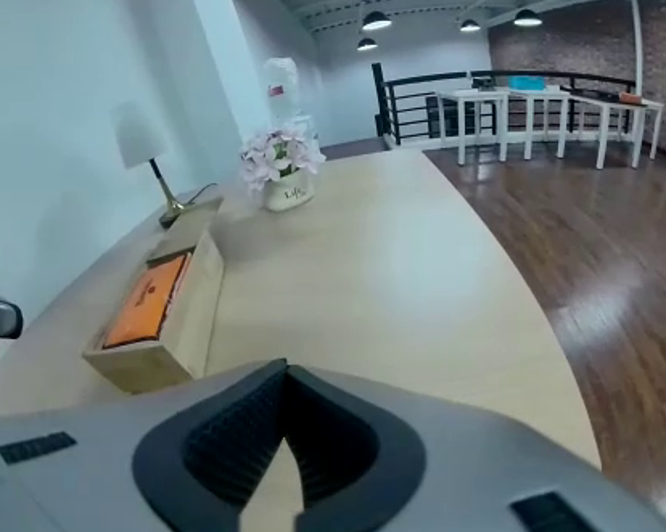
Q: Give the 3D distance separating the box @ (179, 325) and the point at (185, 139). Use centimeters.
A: 116.7 cm.
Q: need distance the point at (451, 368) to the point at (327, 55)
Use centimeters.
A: 600.6 cm.
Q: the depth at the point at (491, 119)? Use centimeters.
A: 274.5 cm.
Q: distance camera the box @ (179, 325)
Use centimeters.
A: 21.7 cm.
